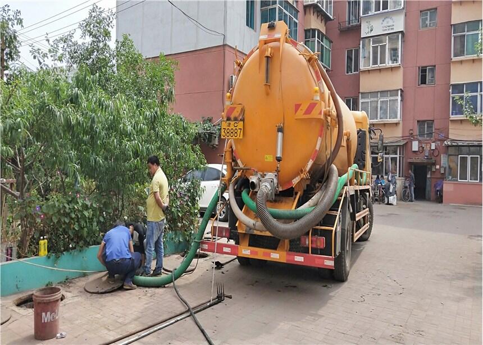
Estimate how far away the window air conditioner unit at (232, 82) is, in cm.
572.5
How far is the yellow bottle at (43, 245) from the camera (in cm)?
510.5
